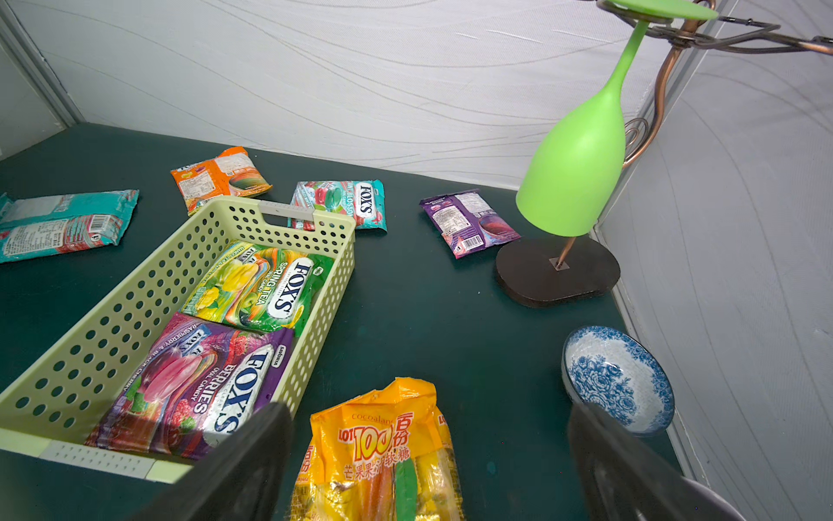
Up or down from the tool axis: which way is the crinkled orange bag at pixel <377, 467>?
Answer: down
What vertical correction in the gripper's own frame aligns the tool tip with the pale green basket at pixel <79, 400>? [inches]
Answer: down by 6.1 inches
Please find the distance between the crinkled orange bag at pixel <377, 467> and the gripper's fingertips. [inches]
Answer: 7.9 inches
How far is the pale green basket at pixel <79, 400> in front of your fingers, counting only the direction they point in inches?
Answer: 5.0 inches
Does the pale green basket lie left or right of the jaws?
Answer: left
